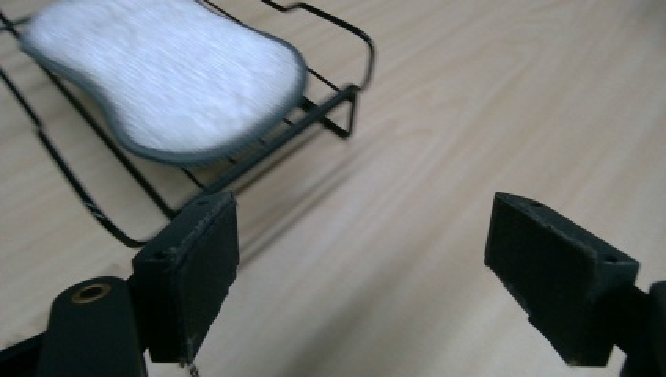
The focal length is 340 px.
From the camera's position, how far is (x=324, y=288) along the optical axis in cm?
16.2

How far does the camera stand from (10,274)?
0.535 feet

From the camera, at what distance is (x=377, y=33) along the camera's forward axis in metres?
0.27

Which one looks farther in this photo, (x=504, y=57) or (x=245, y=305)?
(x=504, y=57)

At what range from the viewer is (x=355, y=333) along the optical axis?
0.15 m

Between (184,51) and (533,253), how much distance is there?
181 mm

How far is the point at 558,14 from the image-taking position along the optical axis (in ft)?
0.96

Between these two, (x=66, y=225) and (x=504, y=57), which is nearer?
(x=66, y=225)

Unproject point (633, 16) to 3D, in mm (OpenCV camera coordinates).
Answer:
(260, -149, 293)

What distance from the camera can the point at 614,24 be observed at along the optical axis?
28.7 cm

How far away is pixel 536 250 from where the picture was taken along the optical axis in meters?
0.08

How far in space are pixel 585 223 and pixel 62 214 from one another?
282 mm

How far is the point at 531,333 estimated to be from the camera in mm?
153

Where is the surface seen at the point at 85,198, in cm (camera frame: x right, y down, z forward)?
(-13.5, 0.5, 18.5)

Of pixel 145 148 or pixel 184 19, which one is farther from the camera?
pixel 184 19

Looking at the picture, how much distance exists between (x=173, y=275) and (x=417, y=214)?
0.14 m

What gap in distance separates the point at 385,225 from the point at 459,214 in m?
0.04

